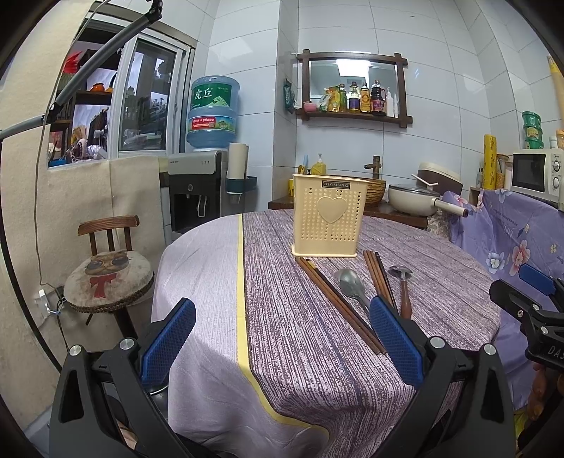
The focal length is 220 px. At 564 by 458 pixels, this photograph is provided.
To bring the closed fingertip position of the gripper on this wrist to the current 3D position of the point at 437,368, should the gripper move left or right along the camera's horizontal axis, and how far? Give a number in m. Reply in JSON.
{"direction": "right", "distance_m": 0.053}

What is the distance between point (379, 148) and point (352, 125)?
235 millimetres

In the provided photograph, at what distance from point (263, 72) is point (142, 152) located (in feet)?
2.53

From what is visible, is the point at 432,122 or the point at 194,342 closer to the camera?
the point at 194,342

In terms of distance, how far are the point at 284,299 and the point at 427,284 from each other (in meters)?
0.25

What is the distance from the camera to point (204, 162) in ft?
2.89

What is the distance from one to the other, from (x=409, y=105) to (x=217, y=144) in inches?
48.91

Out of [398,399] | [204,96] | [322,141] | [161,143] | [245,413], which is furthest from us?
[322,141]

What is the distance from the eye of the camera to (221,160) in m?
0.90

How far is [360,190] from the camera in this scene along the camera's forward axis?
379 mm

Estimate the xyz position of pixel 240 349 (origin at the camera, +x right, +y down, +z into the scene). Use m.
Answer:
(-0.042, 0.111, 0.189)

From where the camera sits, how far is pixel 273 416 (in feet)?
0.53

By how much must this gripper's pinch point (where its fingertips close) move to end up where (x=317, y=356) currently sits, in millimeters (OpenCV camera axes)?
(34, 81, 53)

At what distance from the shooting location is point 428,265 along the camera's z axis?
383mm

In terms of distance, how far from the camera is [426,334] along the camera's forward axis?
197 millimetres

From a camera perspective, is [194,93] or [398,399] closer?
[398,399]

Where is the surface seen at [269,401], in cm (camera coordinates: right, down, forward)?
(-1.3, 15.4, 16.0)

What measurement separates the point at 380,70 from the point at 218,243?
1.53 metres

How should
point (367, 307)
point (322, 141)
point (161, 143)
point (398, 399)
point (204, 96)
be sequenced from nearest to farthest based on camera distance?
point (398, 399) → point (367, 307) → point (204, 96) → point (161, 143) → point (322, 141)

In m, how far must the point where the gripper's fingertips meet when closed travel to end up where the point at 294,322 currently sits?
0.12

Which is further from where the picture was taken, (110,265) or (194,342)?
(110,265)

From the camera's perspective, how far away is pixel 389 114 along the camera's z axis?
106.4cm

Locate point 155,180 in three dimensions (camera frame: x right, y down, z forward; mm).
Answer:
(-641, -280, 927)

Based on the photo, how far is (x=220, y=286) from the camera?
0.983ft

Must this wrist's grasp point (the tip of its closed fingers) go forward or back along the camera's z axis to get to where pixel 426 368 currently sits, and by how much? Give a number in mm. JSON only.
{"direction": "back", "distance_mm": 77}

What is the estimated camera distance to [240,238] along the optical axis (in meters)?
0.51

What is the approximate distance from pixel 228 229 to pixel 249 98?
2.841 feet
